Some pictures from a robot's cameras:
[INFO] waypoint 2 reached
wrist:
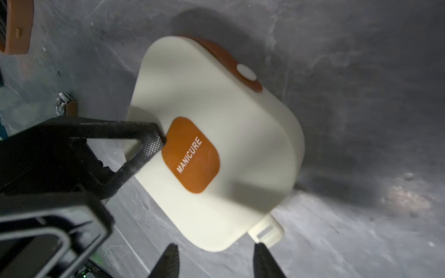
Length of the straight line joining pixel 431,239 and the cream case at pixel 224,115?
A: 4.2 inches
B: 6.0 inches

A: 4.2 inches

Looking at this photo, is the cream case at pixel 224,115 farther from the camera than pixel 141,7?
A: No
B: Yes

A: No

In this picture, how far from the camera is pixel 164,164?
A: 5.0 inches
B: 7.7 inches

A: 5.0 inches

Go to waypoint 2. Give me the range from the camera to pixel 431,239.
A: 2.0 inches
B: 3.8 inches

B: 3.8 inches

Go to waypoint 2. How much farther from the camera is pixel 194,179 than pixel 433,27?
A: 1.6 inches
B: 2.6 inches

A: 1.6 inches

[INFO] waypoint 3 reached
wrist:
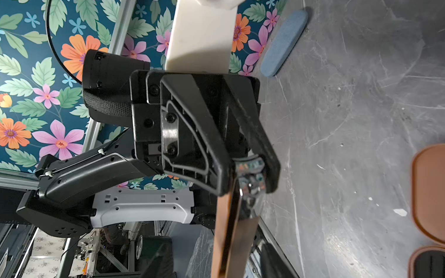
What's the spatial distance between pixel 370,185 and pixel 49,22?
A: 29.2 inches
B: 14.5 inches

A: 29.2 inches

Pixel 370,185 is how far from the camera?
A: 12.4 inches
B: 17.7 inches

A: 12.4 inches

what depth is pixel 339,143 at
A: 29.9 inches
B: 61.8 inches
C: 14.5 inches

C: 14.5 inches

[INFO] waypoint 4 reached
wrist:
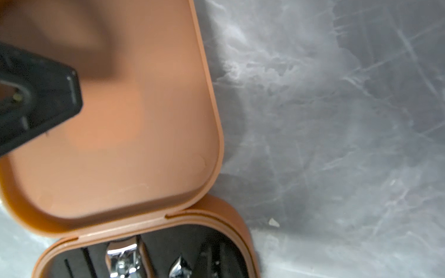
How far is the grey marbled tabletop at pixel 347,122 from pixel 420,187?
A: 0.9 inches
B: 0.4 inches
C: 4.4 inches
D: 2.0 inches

D: 2.0 inches

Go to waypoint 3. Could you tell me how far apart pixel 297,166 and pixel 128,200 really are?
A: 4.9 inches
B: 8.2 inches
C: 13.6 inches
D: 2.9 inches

C: 13.6 inches

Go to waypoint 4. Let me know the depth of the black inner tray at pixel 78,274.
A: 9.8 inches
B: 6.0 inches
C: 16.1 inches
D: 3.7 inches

D: 3.7 inches

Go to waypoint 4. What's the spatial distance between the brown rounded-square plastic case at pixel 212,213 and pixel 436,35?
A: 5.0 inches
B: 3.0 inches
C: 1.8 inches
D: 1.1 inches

A: 5.0 inches

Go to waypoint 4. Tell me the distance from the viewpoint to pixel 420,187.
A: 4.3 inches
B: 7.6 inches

A: 4.3 inches

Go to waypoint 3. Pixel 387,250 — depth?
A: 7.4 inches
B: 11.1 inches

B: 11.1 inches

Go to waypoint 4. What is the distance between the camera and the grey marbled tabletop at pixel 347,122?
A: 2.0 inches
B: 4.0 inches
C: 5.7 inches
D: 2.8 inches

B: 4.0 inches

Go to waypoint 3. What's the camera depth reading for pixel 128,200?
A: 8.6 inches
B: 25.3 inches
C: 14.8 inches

C: 14.8 inches

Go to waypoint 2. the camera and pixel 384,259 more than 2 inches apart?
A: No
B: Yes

B: Yes

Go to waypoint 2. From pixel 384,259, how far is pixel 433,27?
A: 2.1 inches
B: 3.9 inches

B: 3.9 inches

